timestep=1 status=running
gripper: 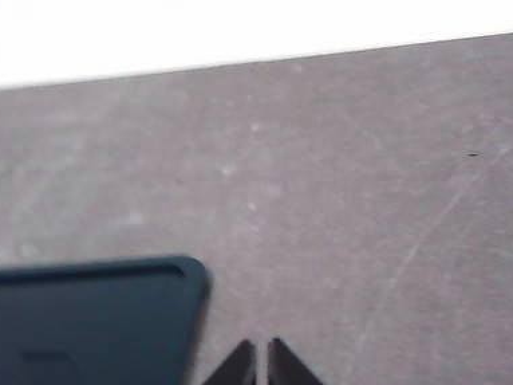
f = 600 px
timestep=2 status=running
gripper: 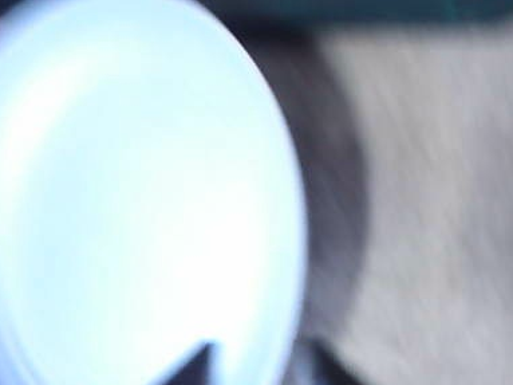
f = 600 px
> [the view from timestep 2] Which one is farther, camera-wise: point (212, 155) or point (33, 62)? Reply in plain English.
Comparing point (212, 155) with point (33, 62), the object at greater depth is point (33, 62).
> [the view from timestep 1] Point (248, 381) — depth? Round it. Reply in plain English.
The camera sees point (248, 381) at a depth of 0.10 metres.
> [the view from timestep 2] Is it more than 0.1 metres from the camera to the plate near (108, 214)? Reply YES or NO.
YES.
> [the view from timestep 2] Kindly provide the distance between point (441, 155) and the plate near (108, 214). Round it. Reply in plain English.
The plate near (108, 214) lies at a distance from point (441, 155) of about 0.14 metres.
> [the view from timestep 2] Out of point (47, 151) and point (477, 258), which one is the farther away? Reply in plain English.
Comparing how far point (47, 151) and point (477, 258) are from the camera, the farther is point (47, 151).
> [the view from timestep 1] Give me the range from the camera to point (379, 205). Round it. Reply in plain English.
Looking through the camera, point (379, 205) is about 0.41 metres away.
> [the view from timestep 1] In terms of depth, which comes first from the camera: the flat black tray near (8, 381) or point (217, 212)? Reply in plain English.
Between the flat black tray near (8, 381) and point (217, 212), the one that comes first in depth is the flat black tray near (8, 381).
